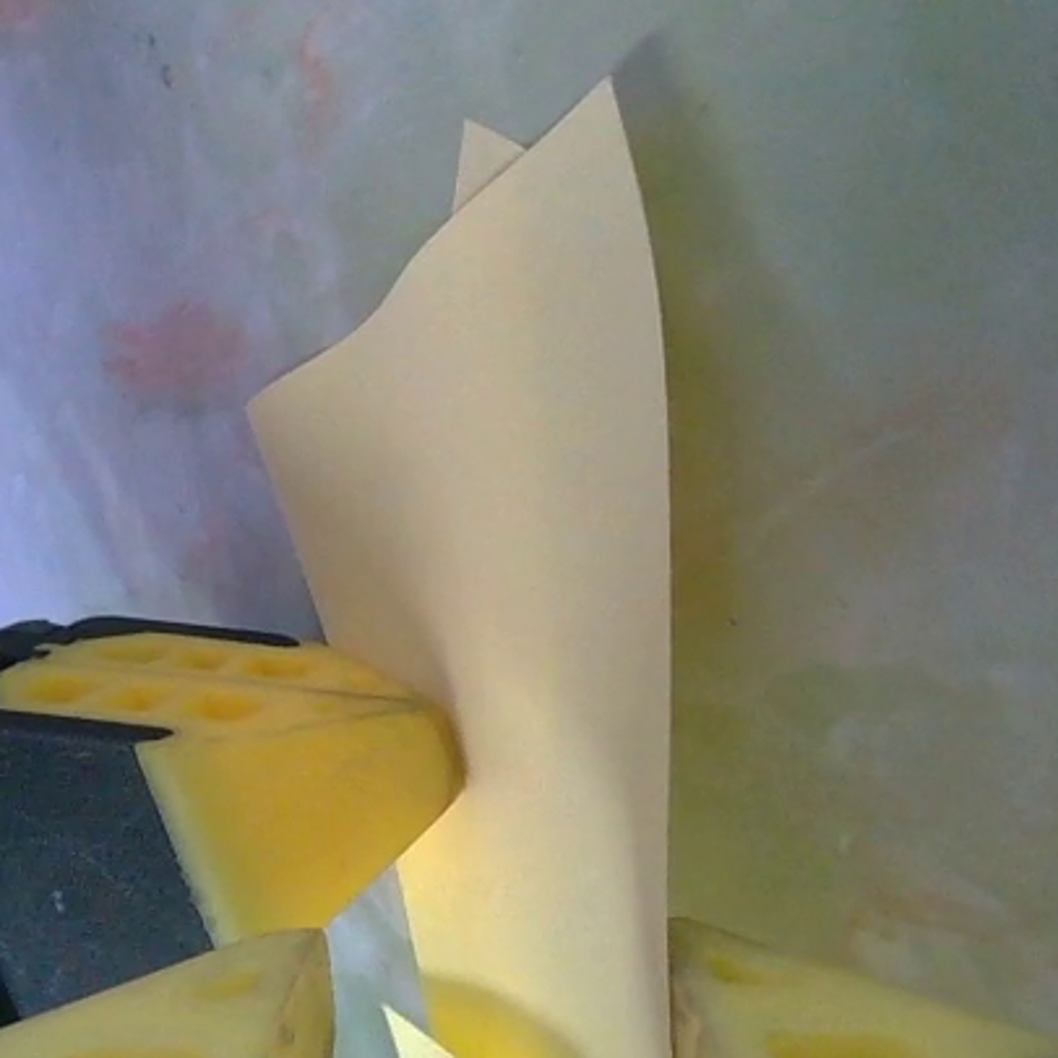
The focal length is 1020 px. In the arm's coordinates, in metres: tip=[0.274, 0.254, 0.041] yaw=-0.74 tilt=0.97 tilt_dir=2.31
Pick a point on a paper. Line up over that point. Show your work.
Paper: pixel (465, 457)
Where the gripper would land: (701, 857)
Error right in the picture ≈ -0.038 m
Error up in the picture ≈ 0.037 m
Picture right, in the arm's axes = (cos(yaw), sin(yaw)) = (cos(-0.74), sin(-0.74)) = (0.738, -0.674)
Picture up, in the arm's axes = (-sin(yaw), cos(yaw)) = (0.674, 0.738)
Move = error right · picture right + error up · picture up = -0.038 · (0.738, -0.674) + 0.037 · (0.674, 0.738) = (-0.003, 0.053) m
Goal = tip + move = (0.274, 0.254) + (-0.003, 0.053) = (0.271, 0.307) m
Length of the move = √((-0.003)² + 0.053²) = 0.053 m
Already lined up (within 0.02 m)? 0.053 ≥ 0.02, so no
